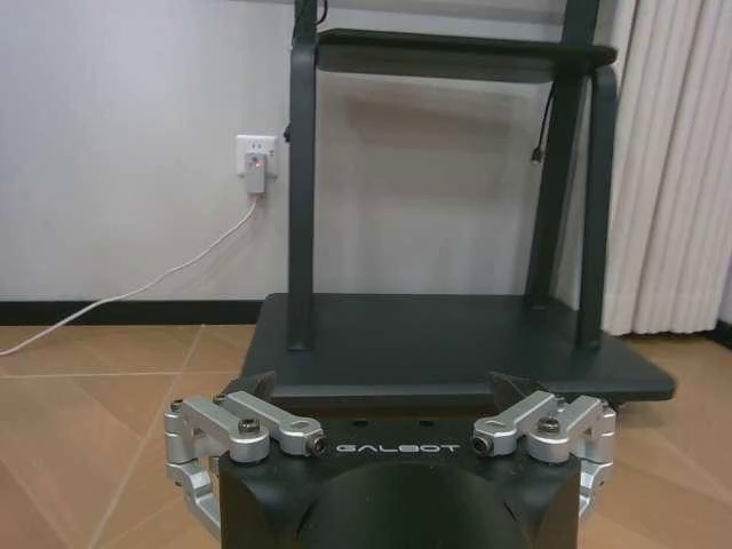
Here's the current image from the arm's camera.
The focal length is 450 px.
**Question:** Who is nearer to the camera, the spot at pixel (395, 410) or the spot at pixel (230, 50)?
**Answer:** spot at pixel (395, 410)

**Question:** Straight-line distance, the spot at pixel (587, 245) to the spot at pixel (395, 410) in inches?
**Answer:** 17.2

**Question:** Need depth of the spot at pixel (341, 256) from the camera. Use inches.
**Answer:** 40.8

**Question:** Estimate how far from the lens the spot at pixel (587, 245) is. Use inches.
**Answer:** 30.5

